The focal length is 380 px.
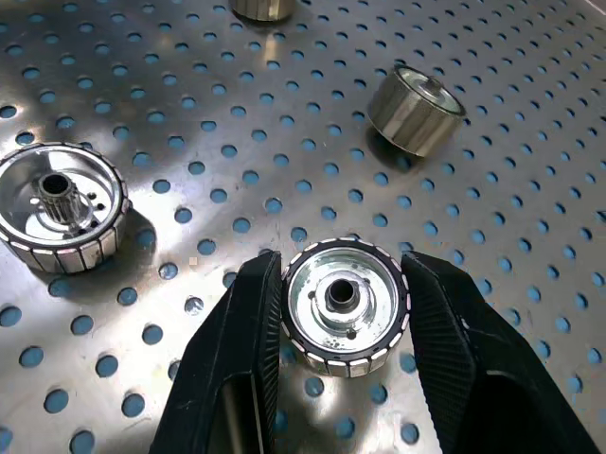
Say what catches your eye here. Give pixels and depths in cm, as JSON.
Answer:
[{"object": "small silvery metal roller", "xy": [346, 305], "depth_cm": 10.0}]

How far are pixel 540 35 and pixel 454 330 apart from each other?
0.836ft

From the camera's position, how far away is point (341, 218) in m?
0.153

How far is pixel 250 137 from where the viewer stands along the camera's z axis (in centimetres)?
16.2

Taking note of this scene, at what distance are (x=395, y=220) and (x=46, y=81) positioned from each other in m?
0.160

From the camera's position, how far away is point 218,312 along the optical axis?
7.3 centimetres

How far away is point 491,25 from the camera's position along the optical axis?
231mm

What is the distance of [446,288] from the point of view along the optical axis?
2.96 inches

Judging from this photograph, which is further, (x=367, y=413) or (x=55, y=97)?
(x=55, y=97)

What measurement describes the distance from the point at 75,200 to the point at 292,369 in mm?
86

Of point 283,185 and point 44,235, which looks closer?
point 44,235

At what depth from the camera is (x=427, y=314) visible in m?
0.084

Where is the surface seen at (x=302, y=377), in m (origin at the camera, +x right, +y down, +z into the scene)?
(0.002, 0.049, 0.123)

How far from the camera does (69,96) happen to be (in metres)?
0.158

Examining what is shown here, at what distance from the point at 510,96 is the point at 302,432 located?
0.658 feet

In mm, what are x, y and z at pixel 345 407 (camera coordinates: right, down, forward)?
(16, 58, 121)

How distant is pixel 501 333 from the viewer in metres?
0.065

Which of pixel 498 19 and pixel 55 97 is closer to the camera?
pixel 55 97
